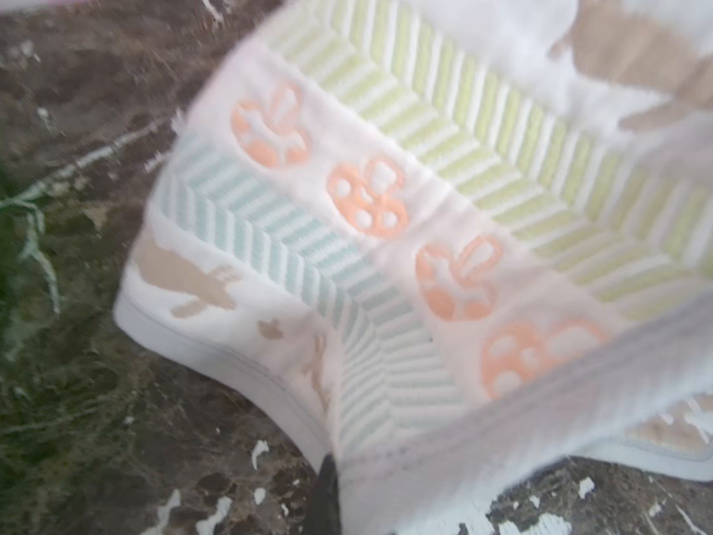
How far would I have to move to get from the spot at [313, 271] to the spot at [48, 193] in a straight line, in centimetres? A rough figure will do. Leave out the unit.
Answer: 22
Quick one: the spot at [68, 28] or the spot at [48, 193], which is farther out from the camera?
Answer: spot at [68, 28]
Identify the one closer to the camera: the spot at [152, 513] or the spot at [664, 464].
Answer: spot at [152, 513]
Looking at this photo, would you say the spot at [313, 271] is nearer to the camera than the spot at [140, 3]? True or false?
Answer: True.
